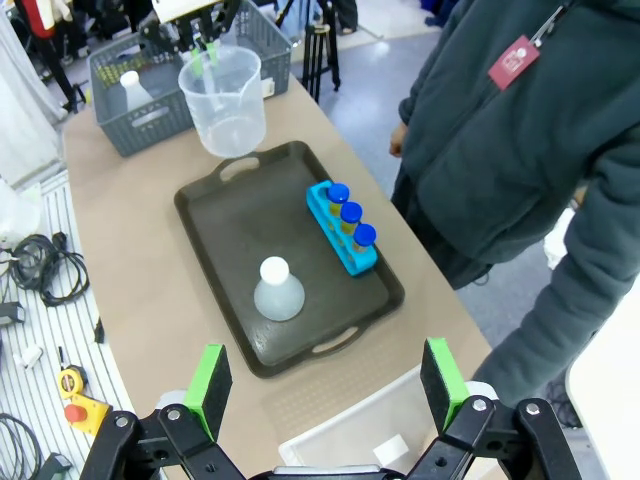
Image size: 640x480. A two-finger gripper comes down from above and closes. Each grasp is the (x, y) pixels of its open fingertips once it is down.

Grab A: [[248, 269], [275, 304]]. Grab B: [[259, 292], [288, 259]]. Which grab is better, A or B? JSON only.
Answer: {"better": "B", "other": "slips"}

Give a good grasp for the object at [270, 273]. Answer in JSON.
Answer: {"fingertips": [[256, 277], [295, 276]]}

